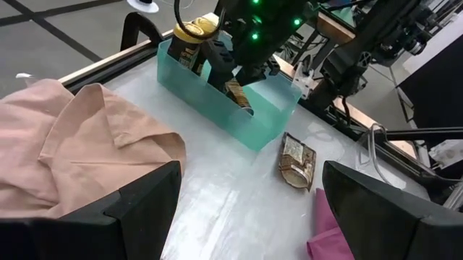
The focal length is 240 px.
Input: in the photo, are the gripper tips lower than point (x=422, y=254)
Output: no
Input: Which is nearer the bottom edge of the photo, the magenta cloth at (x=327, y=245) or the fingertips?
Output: the magenta cloth at (x=327, y=245)
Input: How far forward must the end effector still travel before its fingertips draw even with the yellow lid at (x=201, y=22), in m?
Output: about 0.351 metres
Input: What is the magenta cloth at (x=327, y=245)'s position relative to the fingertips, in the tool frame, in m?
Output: 0.124 metres to the right / 0.212 metres down / 0.161 metres forward
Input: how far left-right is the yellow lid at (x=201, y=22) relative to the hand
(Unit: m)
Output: 0.067 metres to the left
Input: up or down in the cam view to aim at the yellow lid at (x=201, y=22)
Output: up
